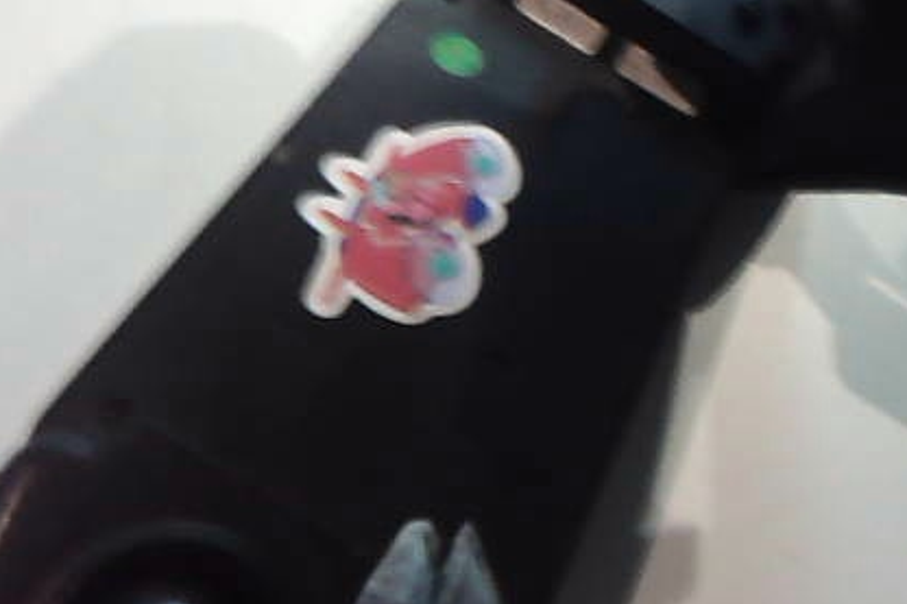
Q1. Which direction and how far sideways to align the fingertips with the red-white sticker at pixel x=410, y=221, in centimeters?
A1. 1.4 cm to the left.

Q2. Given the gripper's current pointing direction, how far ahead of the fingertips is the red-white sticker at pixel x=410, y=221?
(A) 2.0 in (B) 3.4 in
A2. B

